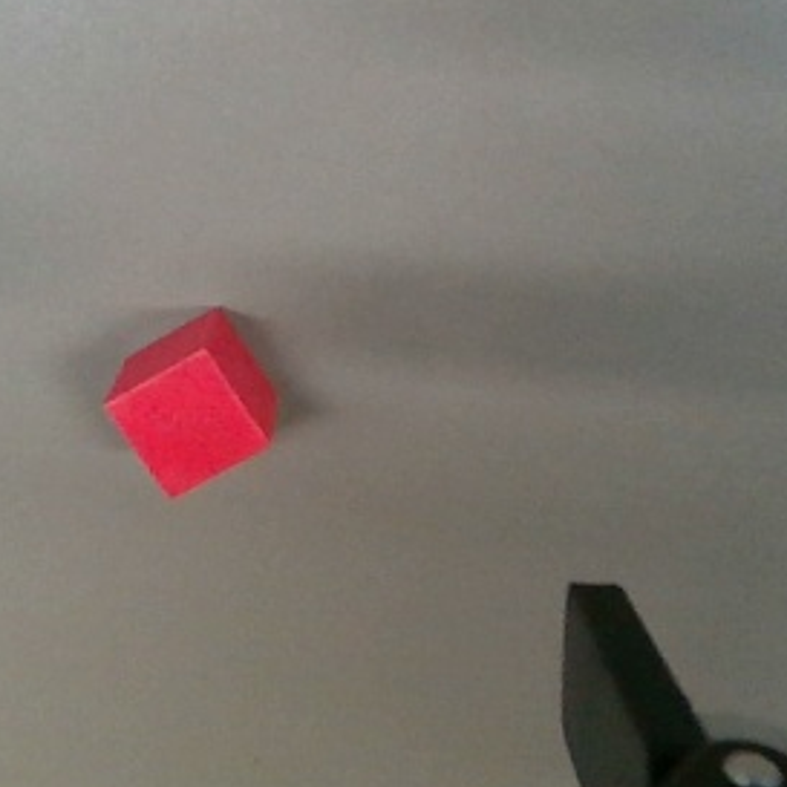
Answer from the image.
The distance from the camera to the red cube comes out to 304 millimeters.
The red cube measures 41 millimeters across.
